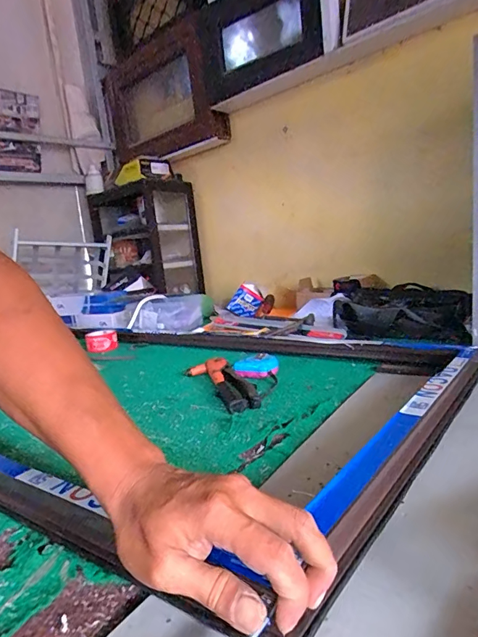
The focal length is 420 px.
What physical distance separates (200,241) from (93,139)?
0.568 meters

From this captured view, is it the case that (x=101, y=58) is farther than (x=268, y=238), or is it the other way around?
(x=101, y=58)

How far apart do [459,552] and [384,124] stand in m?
1.001

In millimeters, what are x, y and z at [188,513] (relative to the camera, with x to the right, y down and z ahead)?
(-31, 118, 255)

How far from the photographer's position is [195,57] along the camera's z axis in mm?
1392

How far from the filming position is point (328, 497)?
0.343 m

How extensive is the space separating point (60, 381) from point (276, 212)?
117.1cm

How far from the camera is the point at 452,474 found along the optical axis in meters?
0.414

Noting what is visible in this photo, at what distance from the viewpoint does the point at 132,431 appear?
0.324 meters

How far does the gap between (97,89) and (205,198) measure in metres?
0.690

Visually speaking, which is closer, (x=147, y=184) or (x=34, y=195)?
(x=147, y=184)

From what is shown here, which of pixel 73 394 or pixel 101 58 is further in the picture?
pixel 101 58

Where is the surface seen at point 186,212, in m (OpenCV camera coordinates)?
(-0.195, -0.398, 1.571)

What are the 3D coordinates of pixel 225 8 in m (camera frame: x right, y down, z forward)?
(-0.042, -0.936, 1.270)

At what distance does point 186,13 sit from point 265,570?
1.682 m

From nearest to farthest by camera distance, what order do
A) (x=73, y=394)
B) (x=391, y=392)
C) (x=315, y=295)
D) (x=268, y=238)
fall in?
(x=73, y=394), (x=391, y=392), (x=315, y=295), (x=268, y=238)

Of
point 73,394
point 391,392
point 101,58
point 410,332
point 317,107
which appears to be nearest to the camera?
point 73,394

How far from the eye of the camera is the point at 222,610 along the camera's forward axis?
0.242m

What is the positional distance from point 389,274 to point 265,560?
1070 mm

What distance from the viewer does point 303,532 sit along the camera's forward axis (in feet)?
0.853

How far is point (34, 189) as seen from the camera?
168.8 cm

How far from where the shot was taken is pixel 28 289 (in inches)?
13.22

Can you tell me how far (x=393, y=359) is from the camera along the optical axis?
2.467 feet
